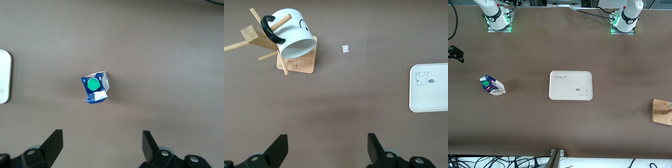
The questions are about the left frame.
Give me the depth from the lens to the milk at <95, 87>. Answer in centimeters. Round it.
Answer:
Roughly 36 centimeters.
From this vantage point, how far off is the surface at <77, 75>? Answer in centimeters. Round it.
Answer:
55 centimeters, roughly.
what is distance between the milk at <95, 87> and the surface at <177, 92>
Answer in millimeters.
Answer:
Around 375 millimeters, point to point.
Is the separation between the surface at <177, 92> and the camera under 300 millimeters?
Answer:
No.
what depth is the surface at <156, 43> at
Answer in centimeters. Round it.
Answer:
It's about 54 centimeters away.
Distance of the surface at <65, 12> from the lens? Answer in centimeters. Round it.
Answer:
Depth: 52 centimeters.
